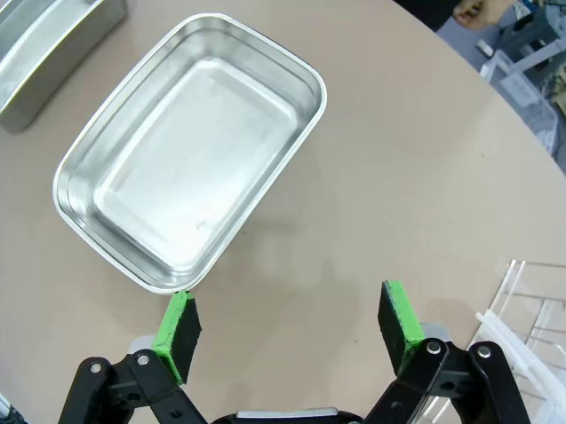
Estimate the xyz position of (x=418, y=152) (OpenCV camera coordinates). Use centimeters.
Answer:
(12.5, -5.6, 27.8)

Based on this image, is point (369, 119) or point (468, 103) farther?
point (468, 103)

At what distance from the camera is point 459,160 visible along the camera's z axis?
28.4 centimetres

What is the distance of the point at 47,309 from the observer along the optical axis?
21.8cm

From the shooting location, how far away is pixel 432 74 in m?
0.291

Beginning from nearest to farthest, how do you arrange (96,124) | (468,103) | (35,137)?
(96,124)
(35,137)
(468,103)

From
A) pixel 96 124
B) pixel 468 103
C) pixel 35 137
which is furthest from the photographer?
pixel 468 103

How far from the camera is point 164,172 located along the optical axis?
9.63 inches

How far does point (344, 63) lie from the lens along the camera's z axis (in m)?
0.277

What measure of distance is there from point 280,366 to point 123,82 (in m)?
0.245

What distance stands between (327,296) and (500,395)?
0.191 m

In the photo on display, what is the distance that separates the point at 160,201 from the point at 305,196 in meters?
0.115

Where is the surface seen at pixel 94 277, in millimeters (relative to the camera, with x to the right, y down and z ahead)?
(-153, 52, 228)

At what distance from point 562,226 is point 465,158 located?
0.191m

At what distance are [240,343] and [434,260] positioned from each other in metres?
0.184

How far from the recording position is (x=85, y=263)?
228 mm

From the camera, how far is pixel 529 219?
0.292m

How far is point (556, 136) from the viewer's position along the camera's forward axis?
1.314 meters

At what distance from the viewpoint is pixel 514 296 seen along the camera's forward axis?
0.917ft

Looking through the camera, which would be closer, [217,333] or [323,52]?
[217,333]

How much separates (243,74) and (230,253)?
15.2 centimetres

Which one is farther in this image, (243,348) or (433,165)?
(433,165)

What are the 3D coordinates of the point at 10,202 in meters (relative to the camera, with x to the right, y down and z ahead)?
(-0.251, -0.010, 0.221)
